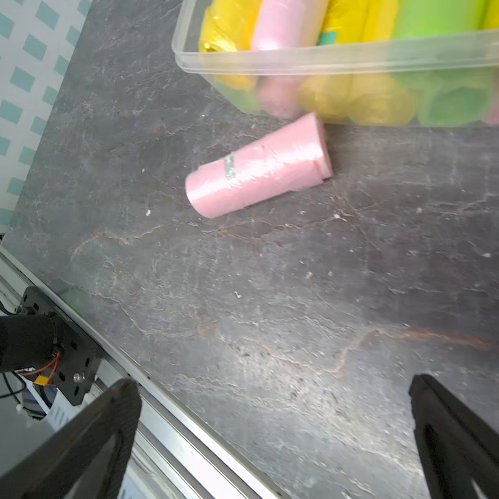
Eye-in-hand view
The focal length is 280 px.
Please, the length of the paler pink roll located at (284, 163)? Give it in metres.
0.132 meters

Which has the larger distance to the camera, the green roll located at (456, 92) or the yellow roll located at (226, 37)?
the yellow roll

